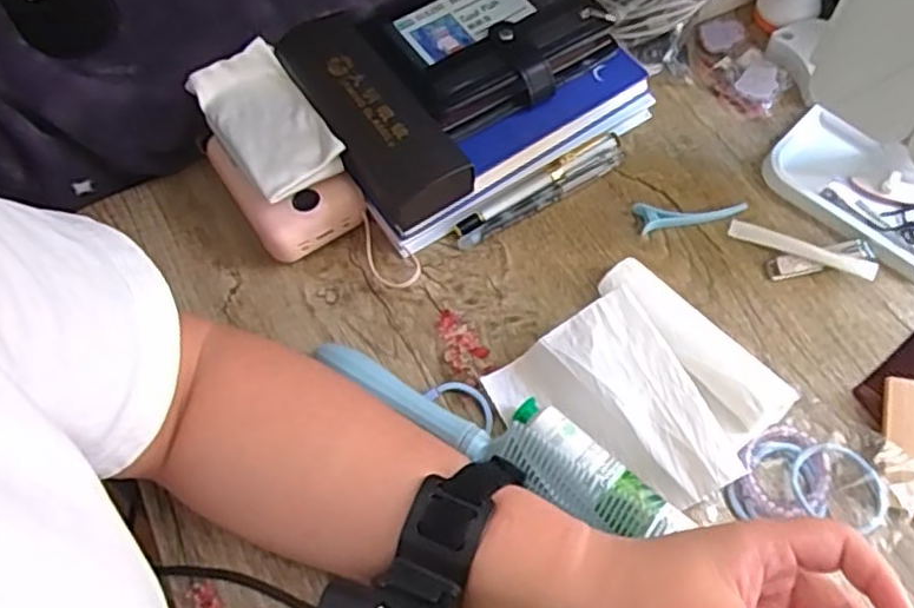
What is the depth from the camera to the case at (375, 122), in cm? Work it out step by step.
Edge pixels: (297, 26), (442, 211)
Real span across the line of sight ~ 15.0 cm
Apparent span = sqrt((442 - 297)**2 + (211 - 26)**2) = 235 px
Focal length ~ 760 px
Depth = focal length * real span / apparent span = 760 * 15.0 / 235 = 48.5 cm
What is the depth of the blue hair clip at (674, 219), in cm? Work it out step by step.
Edge pixels: (630, 209), (747, 209)
Real span across the line of sight ~ 7.6 cm
Apparent span = 747 - 630 = 117 px
Depth = focal length * real span / apparent span = 760 * 7.6 / 117 = 49.4 cm
